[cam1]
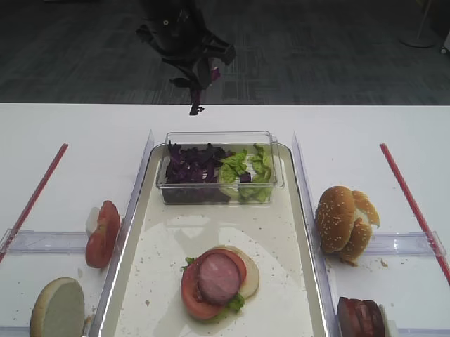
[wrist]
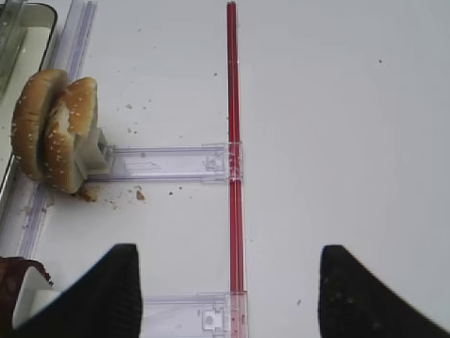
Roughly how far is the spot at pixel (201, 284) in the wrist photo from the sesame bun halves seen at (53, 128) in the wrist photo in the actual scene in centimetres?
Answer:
15.0 cm.
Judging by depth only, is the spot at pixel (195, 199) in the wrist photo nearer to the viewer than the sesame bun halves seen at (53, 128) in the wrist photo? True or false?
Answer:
False.
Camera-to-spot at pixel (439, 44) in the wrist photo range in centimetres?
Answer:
46.5 cm.
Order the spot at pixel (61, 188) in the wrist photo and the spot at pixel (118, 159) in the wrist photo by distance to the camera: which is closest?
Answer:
The spot at pixel (61, 188) in the wrist photo.
